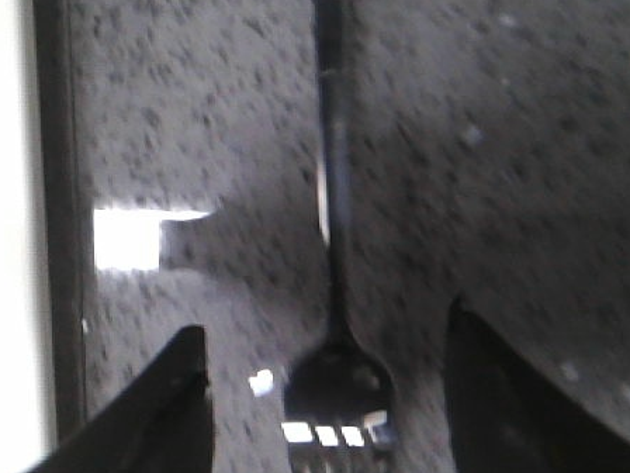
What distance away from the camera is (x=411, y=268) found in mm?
155

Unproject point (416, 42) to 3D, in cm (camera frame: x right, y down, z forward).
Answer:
(2.2, -4.1, 14.5)

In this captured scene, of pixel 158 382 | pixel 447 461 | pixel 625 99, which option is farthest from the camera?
pixel 447 461

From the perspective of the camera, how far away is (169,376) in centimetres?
9.5

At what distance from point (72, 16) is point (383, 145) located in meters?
0.073

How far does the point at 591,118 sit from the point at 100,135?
0.350 feet

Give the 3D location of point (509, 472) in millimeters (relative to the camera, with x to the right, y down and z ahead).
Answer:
(22, 26, 80)

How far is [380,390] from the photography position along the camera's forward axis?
151mm

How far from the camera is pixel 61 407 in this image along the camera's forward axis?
16.8cm

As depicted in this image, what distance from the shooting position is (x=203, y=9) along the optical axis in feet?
0.480

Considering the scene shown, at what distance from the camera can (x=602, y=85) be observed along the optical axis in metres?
0.144

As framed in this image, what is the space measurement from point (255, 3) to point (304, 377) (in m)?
0.081

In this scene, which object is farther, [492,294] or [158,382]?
[492,294]

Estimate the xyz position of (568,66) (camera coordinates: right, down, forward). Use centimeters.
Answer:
(5.3, -3.5, 14.3)

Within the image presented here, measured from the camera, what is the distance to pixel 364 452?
155 mm

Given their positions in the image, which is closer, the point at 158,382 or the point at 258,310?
the point at 158,382

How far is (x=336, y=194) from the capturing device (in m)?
0.152

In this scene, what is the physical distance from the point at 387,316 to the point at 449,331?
5.2cm

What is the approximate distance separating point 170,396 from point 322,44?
85 millimetres

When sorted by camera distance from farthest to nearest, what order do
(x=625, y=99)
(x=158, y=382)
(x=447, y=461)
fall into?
(x=447, y=461) > (x=625, y=99) > (x=158, y=382)

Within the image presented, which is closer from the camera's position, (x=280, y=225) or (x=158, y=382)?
(x=158, y=382)

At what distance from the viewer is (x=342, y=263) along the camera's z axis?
0.156m

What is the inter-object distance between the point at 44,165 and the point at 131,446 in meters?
0.095
